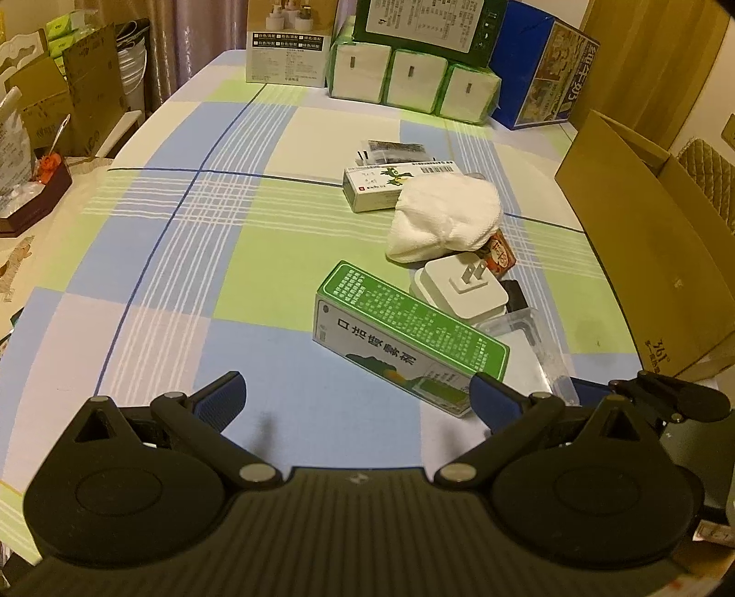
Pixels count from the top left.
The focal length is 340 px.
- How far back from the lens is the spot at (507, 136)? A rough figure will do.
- About 0.49 m from the camera.
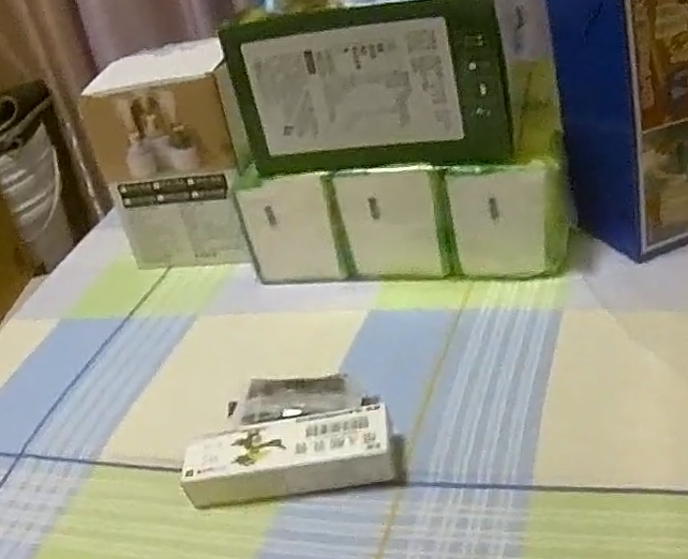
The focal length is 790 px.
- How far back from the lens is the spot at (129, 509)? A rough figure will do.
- About 0.48 m from the camera.
